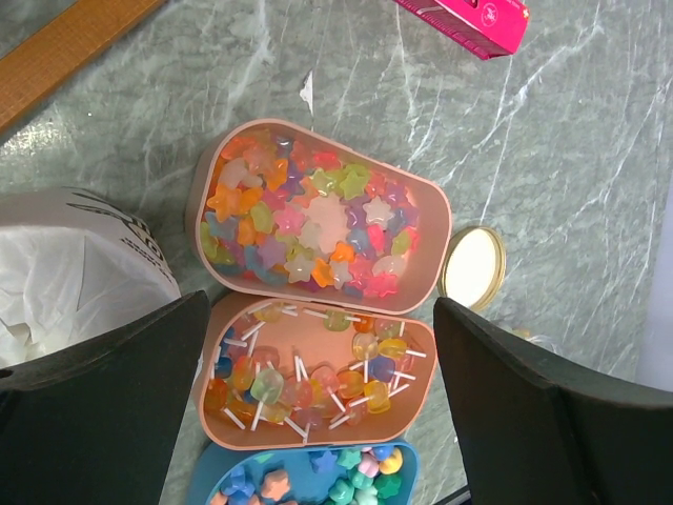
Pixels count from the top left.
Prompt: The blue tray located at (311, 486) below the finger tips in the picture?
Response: yes

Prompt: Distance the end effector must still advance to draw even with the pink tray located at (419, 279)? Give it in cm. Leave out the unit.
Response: 11.6

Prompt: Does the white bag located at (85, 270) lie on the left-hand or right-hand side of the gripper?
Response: left

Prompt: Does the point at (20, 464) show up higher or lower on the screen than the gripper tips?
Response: lower

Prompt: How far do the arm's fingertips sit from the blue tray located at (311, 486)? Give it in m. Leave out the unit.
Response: 0.265

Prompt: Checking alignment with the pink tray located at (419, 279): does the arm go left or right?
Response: right

